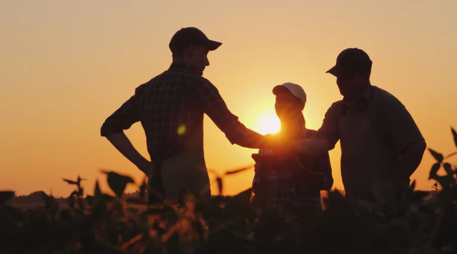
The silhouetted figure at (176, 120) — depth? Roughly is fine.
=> ~15 ft
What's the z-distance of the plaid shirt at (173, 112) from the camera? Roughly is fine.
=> ~15 ft
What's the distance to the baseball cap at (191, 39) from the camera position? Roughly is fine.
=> ~16 ft
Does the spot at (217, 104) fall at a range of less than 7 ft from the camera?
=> no
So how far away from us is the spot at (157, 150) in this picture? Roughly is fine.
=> ~15 ft
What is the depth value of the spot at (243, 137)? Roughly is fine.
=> ~15 ft
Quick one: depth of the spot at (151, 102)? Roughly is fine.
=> ~15 ft
